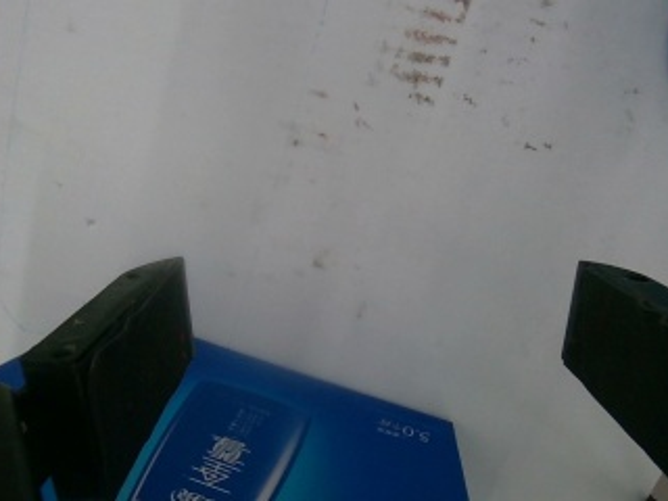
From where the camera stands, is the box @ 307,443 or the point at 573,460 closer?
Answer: The box @ 307,443, it seems.
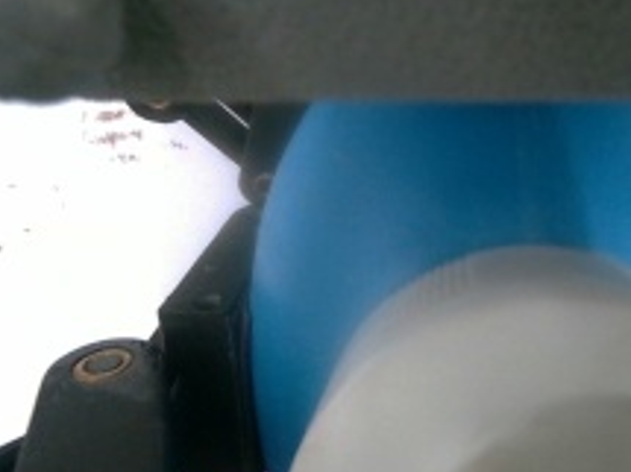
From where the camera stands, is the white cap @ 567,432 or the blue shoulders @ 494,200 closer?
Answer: The white cap, it seems.
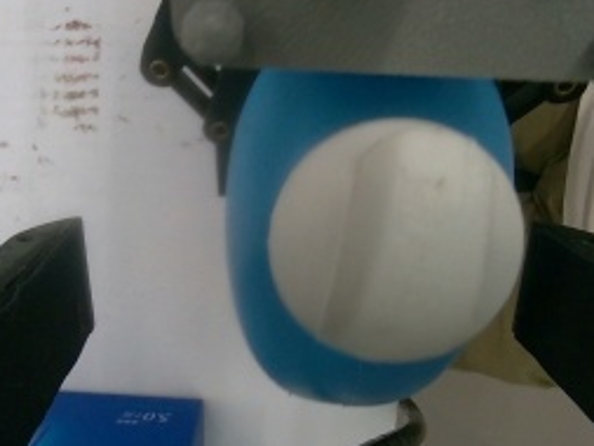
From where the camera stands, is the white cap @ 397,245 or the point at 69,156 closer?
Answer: The white cap @ 397,245, it seems.
